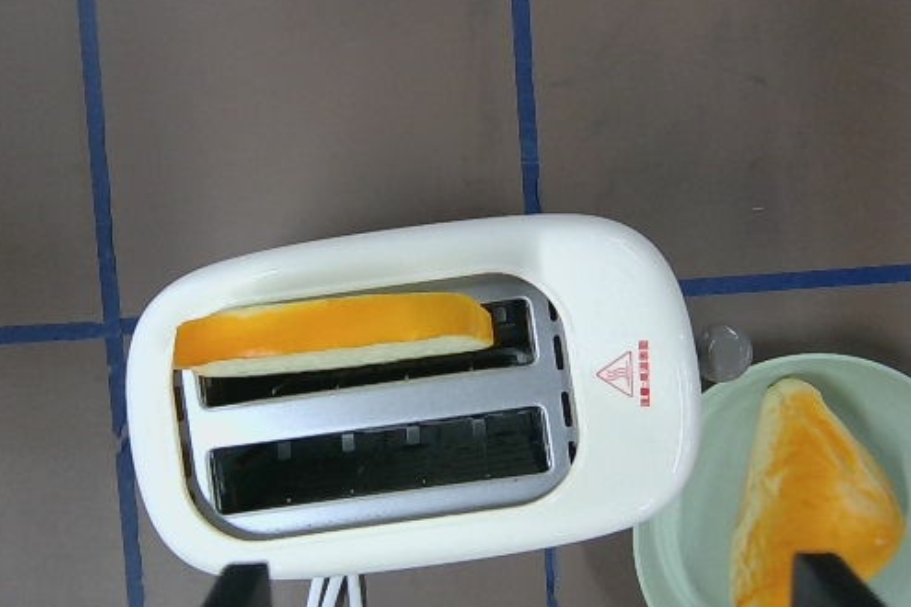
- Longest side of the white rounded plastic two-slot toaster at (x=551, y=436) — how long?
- 8.6 inches
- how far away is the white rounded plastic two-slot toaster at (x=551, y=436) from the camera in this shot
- 12.9 inches
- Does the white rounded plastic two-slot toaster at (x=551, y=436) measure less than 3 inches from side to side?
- No
